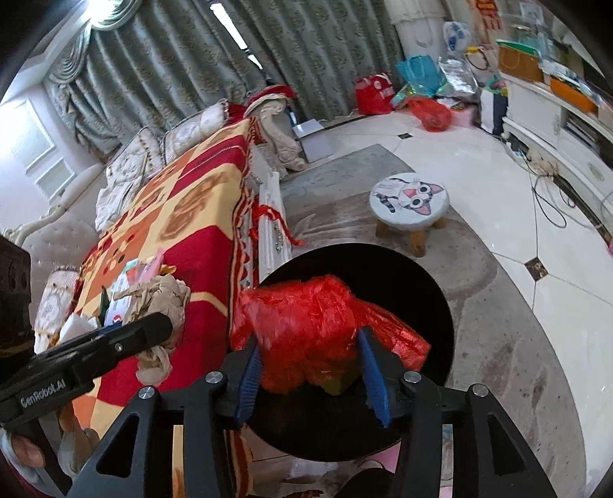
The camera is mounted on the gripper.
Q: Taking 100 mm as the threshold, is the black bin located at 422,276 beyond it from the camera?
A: Yes.
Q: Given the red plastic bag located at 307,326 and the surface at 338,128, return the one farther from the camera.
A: The surface at 338,128.
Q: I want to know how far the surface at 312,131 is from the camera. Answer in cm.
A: 123.5 cm.
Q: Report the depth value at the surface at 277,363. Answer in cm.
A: 10.4 cm.
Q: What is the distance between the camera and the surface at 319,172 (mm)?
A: 1247 mm.
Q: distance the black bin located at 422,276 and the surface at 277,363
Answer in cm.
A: 14.3 cm.
